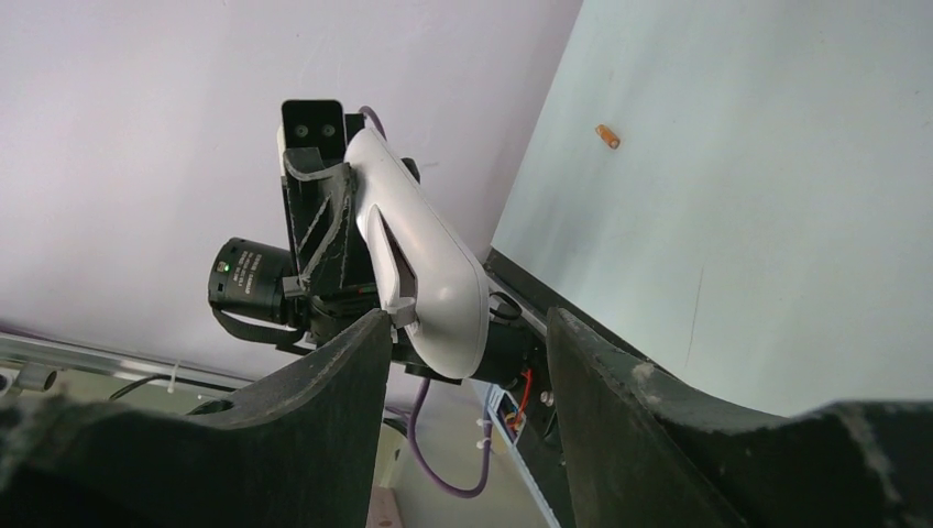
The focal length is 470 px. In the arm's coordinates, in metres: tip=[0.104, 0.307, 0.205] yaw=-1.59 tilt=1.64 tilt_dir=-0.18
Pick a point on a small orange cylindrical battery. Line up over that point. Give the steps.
Small orange cylindrical battery: pixel (607, 134)
Spot straight below the gripper: (468, 320)
Gap right in the image ≈ -0.038 m (measured parallel to the ground, though from here the point appears right of the landing spot)
Gap up in the image ≈ 0.346 m
Image right, in the arm's axes = (cos(yaw), sin(yaw)) = (cos(-1.59), sin(-1.59)) = (-0.019, -1.000)
Image up, in the arm's axes = (-sin(yaw), cos(yaw)) = (1.000, -0.019)
Move = gap right × image right + gap up × image up = -0.038 × (-0.019, -1.000) + 0.346 × (1.000, -0.019) = (0.347, 0.031) m
Target = tip + move = (0.104, 0.307) + (0.347, 0.031) = (0.451, 0.338) m
Length of the move = √(0.347² + 0.031²) = 0.348 m
Already lined up (within 0.02 m)? 0.348 ≥ 0.02, so no
